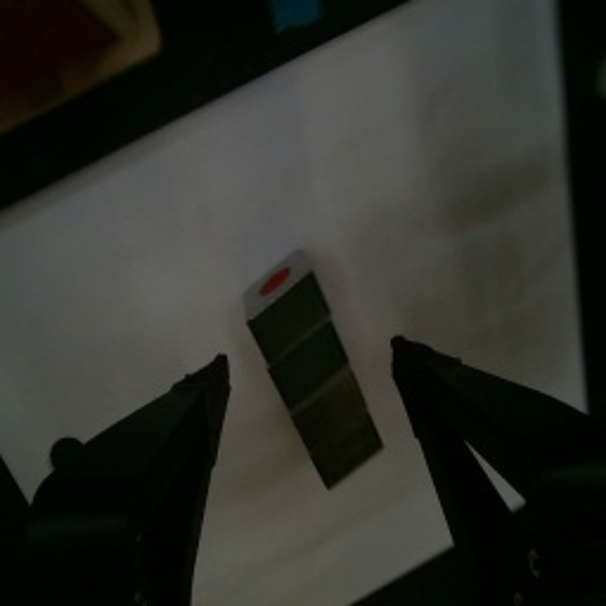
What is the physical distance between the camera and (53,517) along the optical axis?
6.9cm

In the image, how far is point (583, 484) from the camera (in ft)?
0.237

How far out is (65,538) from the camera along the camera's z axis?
68 millimetres

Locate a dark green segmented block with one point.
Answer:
(308,398)
